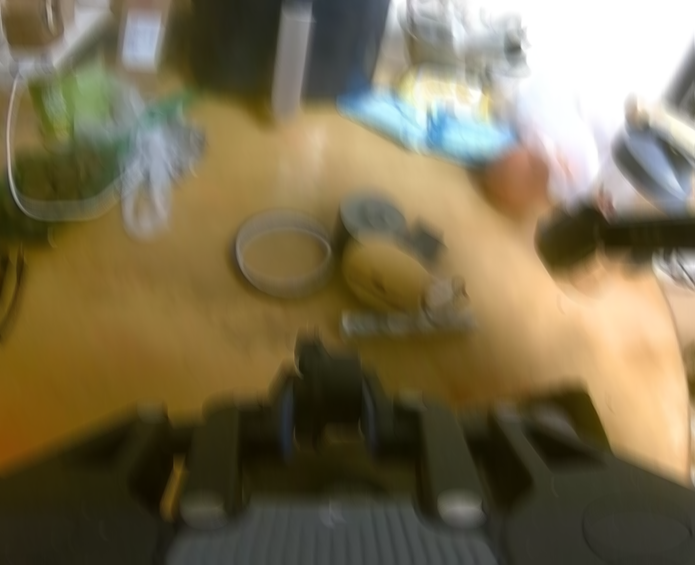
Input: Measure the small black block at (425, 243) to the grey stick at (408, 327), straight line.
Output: 0.097 metres
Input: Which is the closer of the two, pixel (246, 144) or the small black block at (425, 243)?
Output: the small black block at (425, 243)
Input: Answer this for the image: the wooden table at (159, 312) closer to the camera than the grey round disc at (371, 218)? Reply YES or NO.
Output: YES
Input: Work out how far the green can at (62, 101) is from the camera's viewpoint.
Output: 0.366 metres
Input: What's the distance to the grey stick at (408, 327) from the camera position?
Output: 0.346 metres
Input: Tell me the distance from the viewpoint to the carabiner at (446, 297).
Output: 0.343 metres
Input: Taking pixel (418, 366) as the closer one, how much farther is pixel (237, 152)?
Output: 0.116 metres
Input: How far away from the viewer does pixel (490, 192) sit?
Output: 0.486 metres
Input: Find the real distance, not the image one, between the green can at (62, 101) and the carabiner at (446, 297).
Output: 0.437 metres
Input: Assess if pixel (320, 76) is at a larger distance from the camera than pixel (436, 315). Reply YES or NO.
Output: YES
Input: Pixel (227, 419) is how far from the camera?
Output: 0.091 metres
